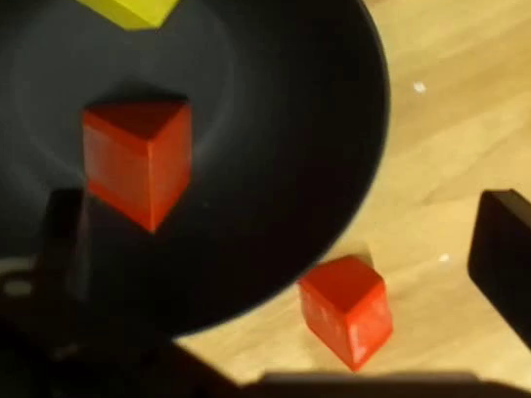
width (the red block @ (136, 133)) (centimeters):
4.4
estimated depth of the red block @ (136, 133) (centimeters):
27.2
